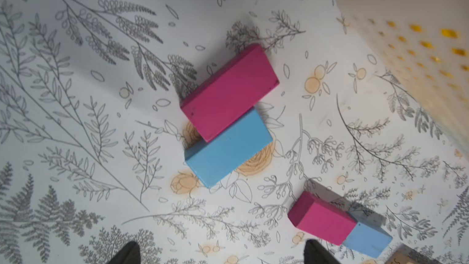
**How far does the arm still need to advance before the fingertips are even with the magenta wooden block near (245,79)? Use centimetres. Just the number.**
6.6

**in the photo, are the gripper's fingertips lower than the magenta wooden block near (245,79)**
yes

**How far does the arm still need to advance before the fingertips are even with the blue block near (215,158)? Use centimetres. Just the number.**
5.6

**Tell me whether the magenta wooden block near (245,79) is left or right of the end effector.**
right

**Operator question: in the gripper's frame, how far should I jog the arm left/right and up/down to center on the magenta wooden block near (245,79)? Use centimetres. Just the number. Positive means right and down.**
1.6, -5.8

